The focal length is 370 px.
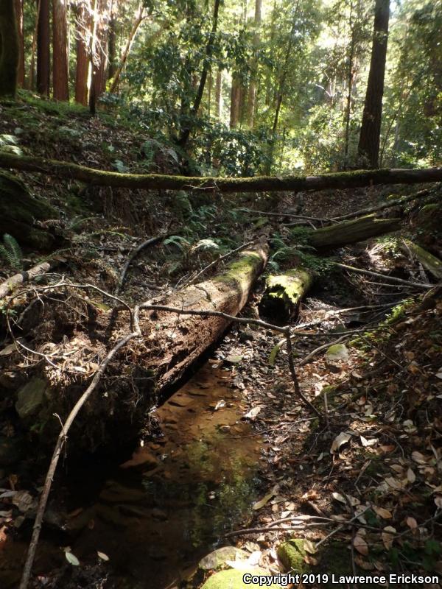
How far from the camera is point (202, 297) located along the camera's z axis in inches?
184

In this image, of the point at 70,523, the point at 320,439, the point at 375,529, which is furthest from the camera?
the point at 320,439

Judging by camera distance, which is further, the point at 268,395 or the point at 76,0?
the point at 76,0

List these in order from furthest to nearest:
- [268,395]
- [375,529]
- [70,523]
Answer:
[268,395]
[70,523]
[375,529]

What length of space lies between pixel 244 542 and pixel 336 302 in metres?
5.04

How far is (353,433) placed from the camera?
129 inches

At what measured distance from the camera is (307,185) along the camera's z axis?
501 cm

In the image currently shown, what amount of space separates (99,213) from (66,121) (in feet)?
11.1

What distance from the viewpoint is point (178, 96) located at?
9930 mm

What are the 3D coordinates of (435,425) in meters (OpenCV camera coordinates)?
(1.66, 1.02, 2.87)

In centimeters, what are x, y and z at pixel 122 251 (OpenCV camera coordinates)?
(-177, -77, 663)

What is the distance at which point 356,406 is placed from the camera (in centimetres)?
360

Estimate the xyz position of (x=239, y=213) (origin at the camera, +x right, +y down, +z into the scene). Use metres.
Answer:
(0.49, -2.13, 9.64)

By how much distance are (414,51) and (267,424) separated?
15135mm

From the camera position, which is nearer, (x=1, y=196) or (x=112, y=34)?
(x=1, y=196)

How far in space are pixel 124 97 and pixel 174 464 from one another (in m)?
10.5

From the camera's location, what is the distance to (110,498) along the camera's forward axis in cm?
305

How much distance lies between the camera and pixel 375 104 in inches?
526

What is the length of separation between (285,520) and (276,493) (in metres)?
0.58

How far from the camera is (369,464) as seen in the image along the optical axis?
2906 mm

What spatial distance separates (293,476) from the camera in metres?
3.21

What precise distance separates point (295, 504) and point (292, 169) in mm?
15887
